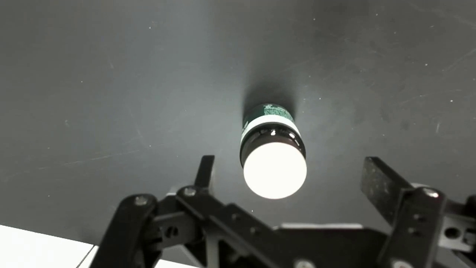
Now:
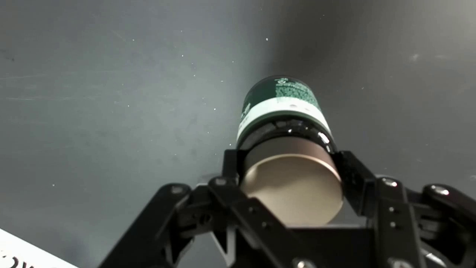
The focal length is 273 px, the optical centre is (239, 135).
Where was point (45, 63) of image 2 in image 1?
[222, 84]
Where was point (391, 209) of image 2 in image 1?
on the gripper
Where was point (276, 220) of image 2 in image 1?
on the gripper
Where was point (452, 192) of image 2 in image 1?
on the gripper
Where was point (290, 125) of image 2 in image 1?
moved
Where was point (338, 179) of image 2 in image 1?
moved
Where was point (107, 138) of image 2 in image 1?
hidden
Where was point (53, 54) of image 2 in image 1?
[229, 71]
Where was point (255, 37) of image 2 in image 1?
out of view
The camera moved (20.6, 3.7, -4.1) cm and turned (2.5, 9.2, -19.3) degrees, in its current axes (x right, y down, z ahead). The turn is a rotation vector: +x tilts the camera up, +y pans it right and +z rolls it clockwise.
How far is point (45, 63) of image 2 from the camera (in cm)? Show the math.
In image 1: (222, 84)
Lens distortion: small
Corrected for the turn = (222, 84) rotated by (-2.5, -9.2, 19.3) degrees = (195, 85)
Disparity in x = 195 - 45 = 150 px
Pixels from centre = 195 - 239 = -44 px
Depth = (focal length × move right - pixels from centre × move ahead) / disparity = (273 × 20.6 - (-44) × (-4.1)) / 150 = (5623.8 - 180.4) / 150 = 5443.4 / 150 = 36.3 cm
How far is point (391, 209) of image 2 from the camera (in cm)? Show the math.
In image 1: it moves with the camera, so can't triangulate
Depth by eye ≈ 9.7 cm
